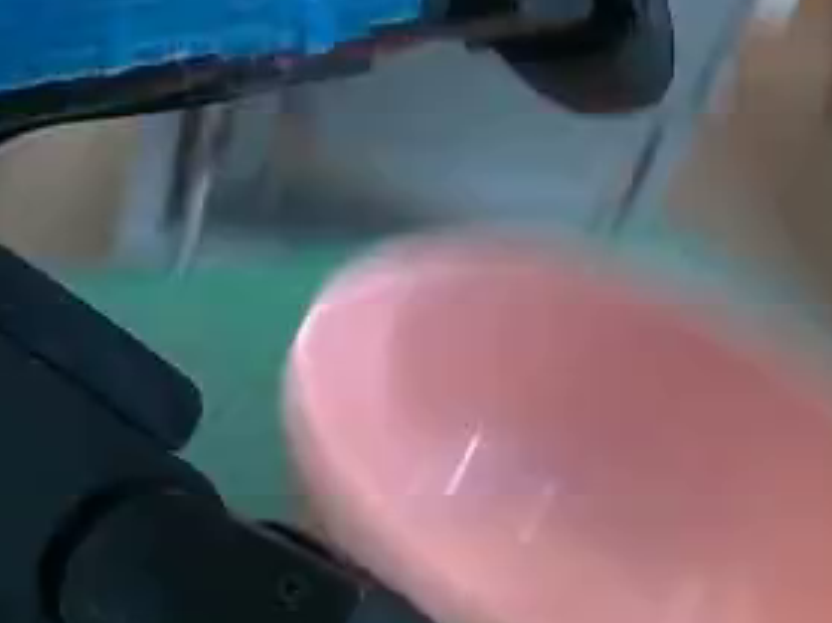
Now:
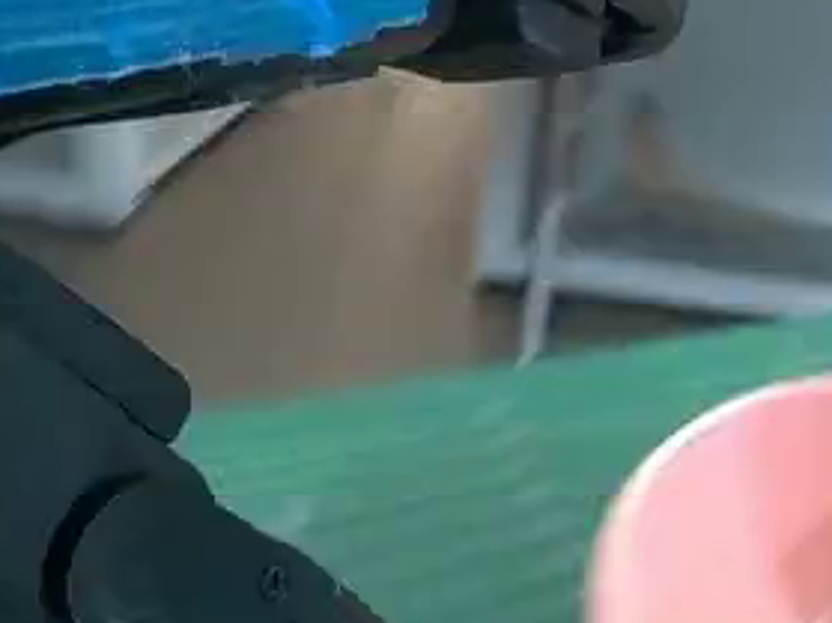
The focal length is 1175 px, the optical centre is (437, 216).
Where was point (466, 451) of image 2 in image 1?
[147, 314]
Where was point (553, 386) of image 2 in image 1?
[224, 266]
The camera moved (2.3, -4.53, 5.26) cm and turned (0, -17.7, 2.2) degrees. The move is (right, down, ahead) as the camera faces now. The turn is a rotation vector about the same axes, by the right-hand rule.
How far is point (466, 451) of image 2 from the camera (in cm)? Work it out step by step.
Match in image 1: (147, 314)
Lens distortion: small
Corrected for the turn = (147, 314) rotated by (0, 17.7, -2.2) degrees = (520, 315)
Shift in y = 315 - 451 = -136 px
Pixels from centre = 315 - 216 = 99 px
Depth = (focal length * move down - pixels from centre * move ahead) / shift = (1175 * (-4.53) - 99 * 5.26) / (-136) = (-5322.75 - 520.74) / (-136) = -5843.49 / (-136) = 43.0 cm
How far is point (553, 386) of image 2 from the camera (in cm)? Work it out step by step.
Match in image 1: (224, 266)
Lens distortion: small
Corrected for the turn = (224, 266) rotated by (0, 17.7, -2.2) degrees = (592, 267)
Shift in y = 267 - 386 = -119 px
Pixels from centre = 267 - 216 = 51 px
Depth = (focal length * move down - pixels from centre * move ahead) / shift = (1175 * (-4.53) - 51 * 5.26) / (-119) = (-5322.75 - 268.26) / (-119) = -5591.01 / (-119) = 47.0 cm
